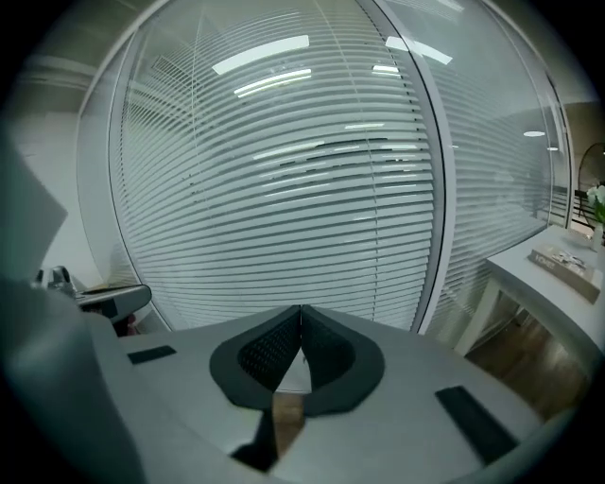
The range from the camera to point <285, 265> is 30.6 cm.
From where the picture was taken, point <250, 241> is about 29.8 cm away.
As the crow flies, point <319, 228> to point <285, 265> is 11.0 cm.
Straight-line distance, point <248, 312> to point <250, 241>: 21.3 cm.
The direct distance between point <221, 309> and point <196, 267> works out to 14.8 cm.
